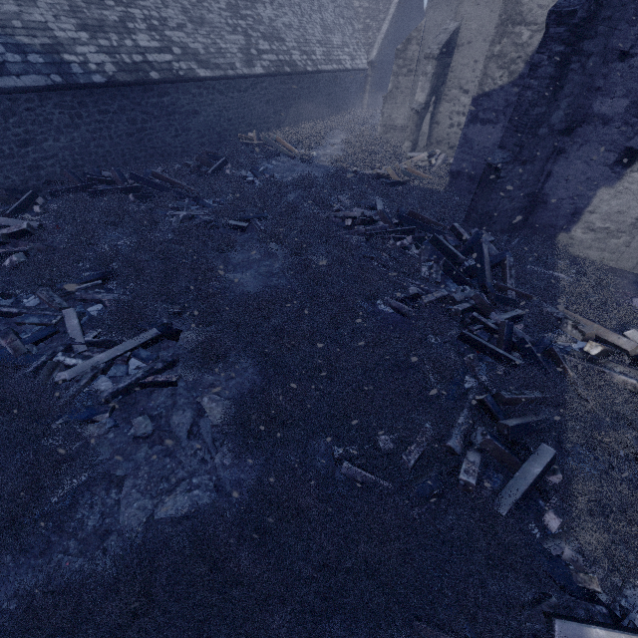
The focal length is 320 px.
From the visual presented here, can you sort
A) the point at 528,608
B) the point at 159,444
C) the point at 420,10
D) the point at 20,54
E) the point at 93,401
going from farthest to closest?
the point at 420,10, the point at 20,54, the point at 93,401, the point at 159,444, the point at 528,608

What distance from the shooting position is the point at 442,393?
4871 mm

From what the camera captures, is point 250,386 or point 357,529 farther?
point 250,386

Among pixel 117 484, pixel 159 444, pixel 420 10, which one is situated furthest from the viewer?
pixel 420 10

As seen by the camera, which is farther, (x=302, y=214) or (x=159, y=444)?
(x=302, y=214)

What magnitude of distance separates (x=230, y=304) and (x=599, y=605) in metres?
6.21

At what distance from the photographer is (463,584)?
3164 mm

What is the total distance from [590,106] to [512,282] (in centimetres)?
465

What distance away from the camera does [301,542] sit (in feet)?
10.9

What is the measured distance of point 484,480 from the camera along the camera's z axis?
3920mm

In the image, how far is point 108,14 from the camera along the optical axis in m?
10.6

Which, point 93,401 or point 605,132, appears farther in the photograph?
point 605,132

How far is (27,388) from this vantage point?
4.53 meters

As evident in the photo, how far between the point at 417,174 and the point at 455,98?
4464mm

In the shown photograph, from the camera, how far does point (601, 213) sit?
329 inches

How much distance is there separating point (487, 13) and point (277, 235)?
41.0 feet

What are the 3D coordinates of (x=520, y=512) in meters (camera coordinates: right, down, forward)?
(2.41, 2.31, 3.80)

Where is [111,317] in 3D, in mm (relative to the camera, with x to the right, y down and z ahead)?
(-3624, -26, 5562)

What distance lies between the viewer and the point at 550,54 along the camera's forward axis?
6.70 metres

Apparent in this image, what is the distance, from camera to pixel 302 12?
19000mm

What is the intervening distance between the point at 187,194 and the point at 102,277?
4703 millimetres

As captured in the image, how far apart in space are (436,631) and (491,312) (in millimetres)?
4995

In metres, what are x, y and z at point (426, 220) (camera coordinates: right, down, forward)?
(3.18, -2.91, 9.45)
